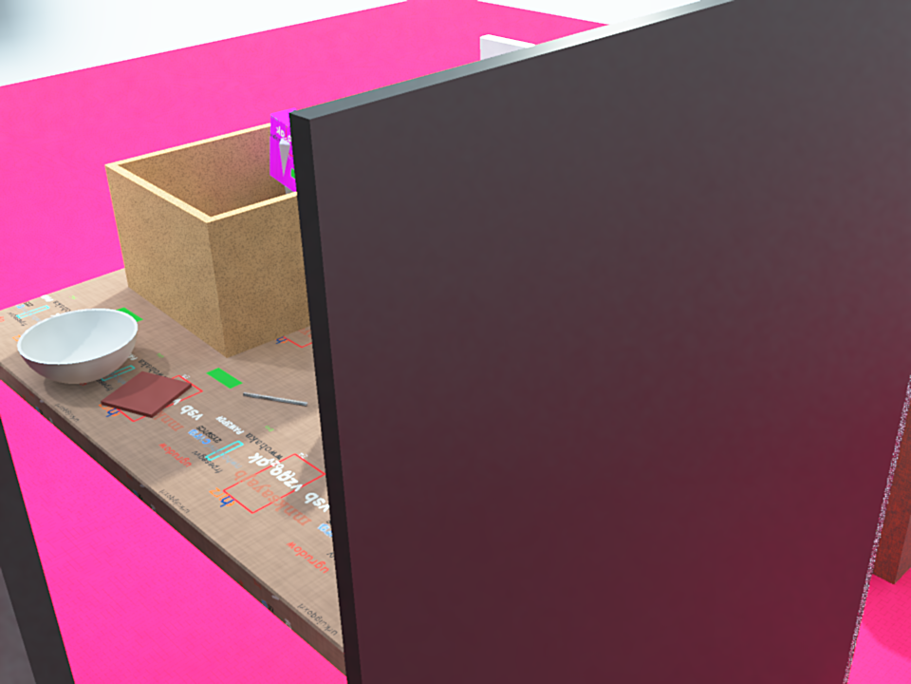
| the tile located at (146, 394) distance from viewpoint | 1.15 metres |
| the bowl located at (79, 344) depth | 1.24 metres |
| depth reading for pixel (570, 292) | 0.81 metres |
